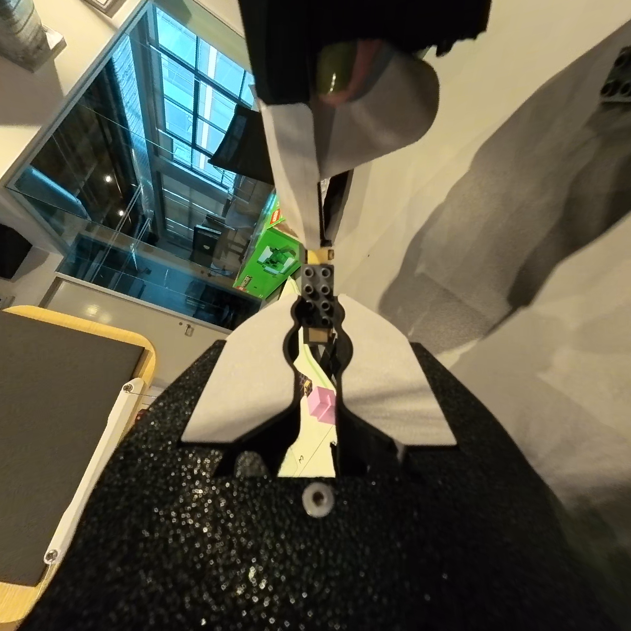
### Find which of the spot at [567, 486] and the tan-yellow brick at [319, 254] lies farther from the camera.
tan-yellow brick at [319, 254]

### What is the distance between the camera and the spot at [519, 344] in meters? A rough figure will do. Just the number.
0.11

### Could you tell me how far apart the tan-yellow brick at [319, 254] and the spot at [399, 227] really are in meters? A rough figure will do. Just the number.
0.12

### Distance between the spot at [143, 24] and the spot at [365, 20] please
(in meters) A rough figure will do. Just the number.
5.07

### Please tell me the depth of the spot at [399, 227] as seen from the camera. (in meters) A rough figure will do. Just the number.
0.21

